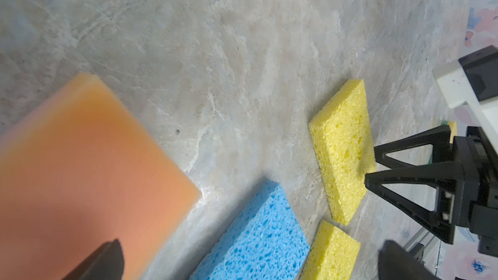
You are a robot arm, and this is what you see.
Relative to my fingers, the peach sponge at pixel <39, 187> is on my left.
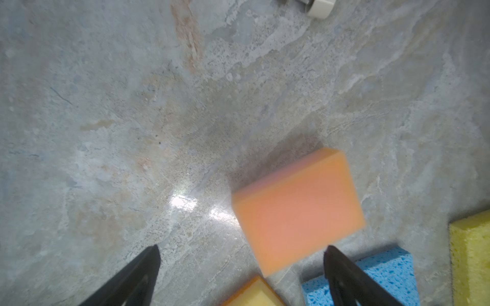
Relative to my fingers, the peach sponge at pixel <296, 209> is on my right.
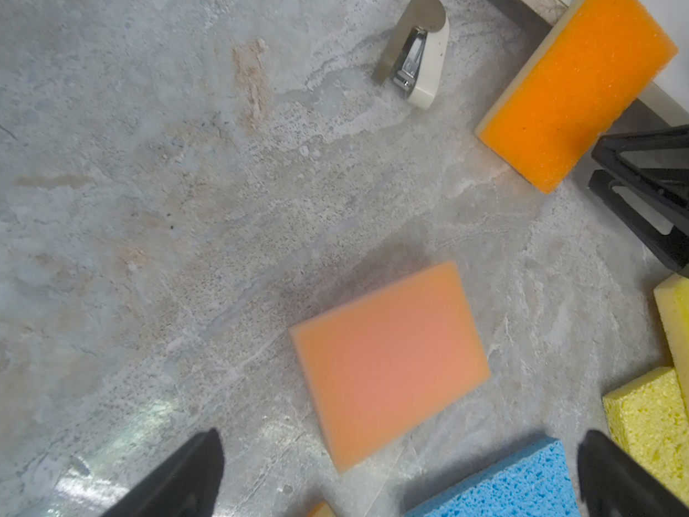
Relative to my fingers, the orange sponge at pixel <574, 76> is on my right.
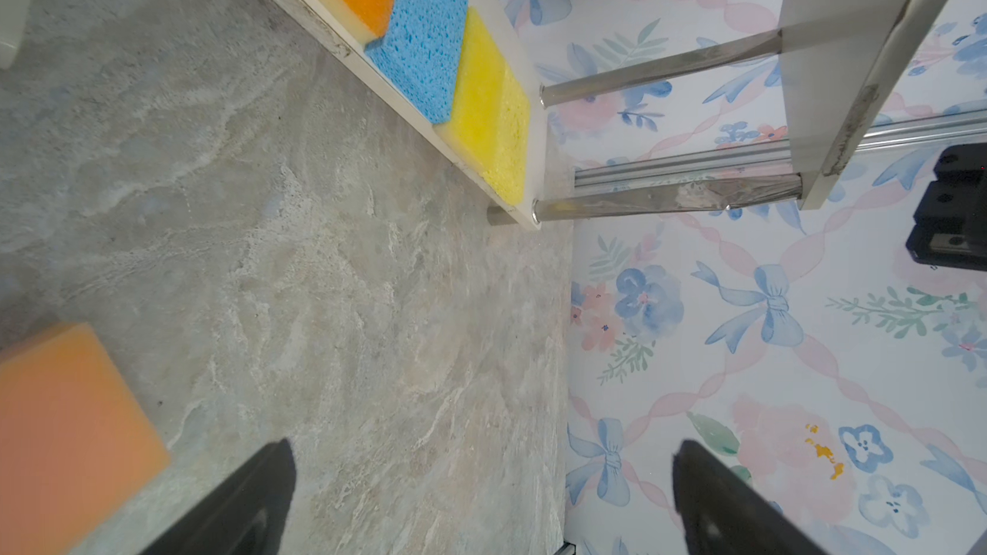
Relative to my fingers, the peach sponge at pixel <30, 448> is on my left.
